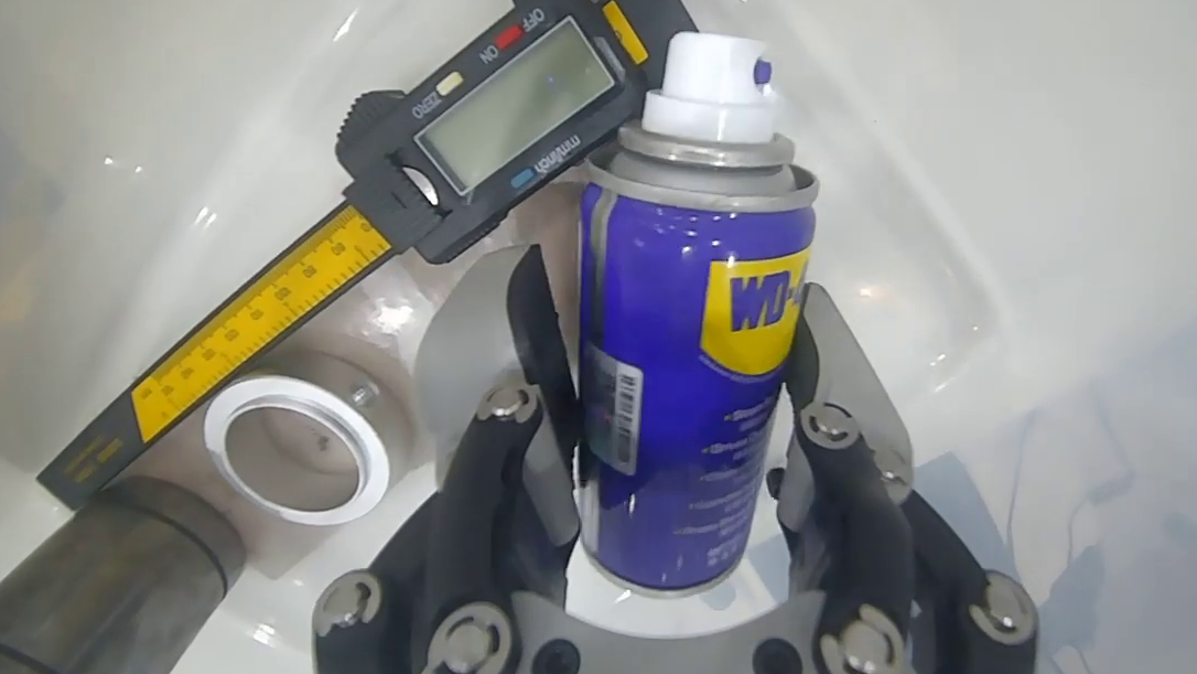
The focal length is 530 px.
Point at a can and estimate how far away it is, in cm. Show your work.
Location: (688, 371)
Opposite edges: (581, 352), (781, 369)
Size in the image = sqrt((781 - 581)^2 + (369 - 352)^2) = 201 px
True size: about 4.1 cm
Depth = focal length * true size / size in the image = 530 * 4.1 / 201 = 10.8 cm
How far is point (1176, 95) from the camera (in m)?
0.123
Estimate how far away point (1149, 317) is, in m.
0.148
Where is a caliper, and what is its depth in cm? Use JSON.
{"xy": [445, 151], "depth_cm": 10.6}
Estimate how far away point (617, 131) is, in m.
0.107
